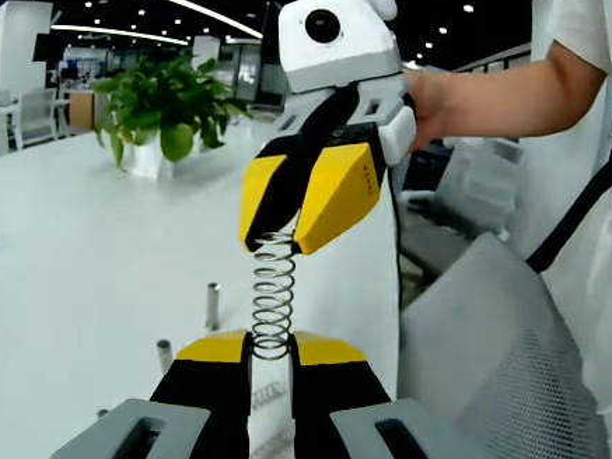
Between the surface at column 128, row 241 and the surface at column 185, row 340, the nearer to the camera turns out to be the surface at column 185, row 340.
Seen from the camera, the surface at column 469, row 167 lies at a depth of 1463 mm.
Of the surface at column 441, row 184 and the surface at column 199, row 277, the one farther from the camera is the surface at column 441, row 184.
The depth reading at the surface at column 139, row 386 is 208 mm.
